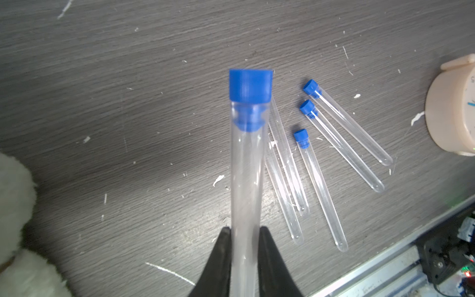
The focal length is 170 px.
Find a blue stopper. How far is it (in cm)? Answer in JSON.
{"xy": [300, 135], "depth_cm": 19.3}
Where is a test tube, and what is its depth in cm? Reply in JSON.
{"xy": [312, 89], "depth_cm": 19.5}
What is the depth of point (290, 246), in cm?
20.6
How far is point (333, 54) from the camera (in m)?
0.21
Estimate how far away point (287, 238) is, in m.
0.20
